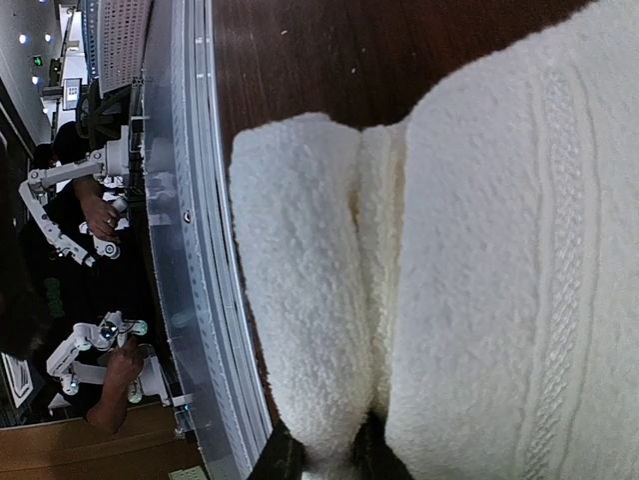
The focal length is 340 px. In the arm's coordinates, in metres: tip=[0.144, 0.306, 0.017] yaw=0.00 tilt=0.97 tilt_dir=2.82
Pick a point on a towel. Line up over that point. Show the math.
Towel: pixel (475, 222)
Spot straight below the gripper: (360, 405)
Gap right in the image ≈ 0.040 m
Gap up in the image ≈ 0.062 m
Image right, in the arm's axes = (cos(yaw), sin(yaw)) = (cos(0.00), sin(0.00)) = (1.000, 0.000)
Image up, in the arm's axes = (-sin(yaw), cos(yaw)) = (0.000, 1.000)
Move = gap right × image right + gap up × image up = 0.040 × (1.000, 0.000) + 0.062 × (0.000, 1.000) = (0.040, 0.062) m
Goal = tip + move = (0.144, 0.306) + (0.040, 0.062) = (0.184, 0.368) m
Length of the move = √(0.040² + 0.062²) = 0.074 m
Lined up to begin with (within 0.02 m)? 0.074 ≥ 0.02, so no
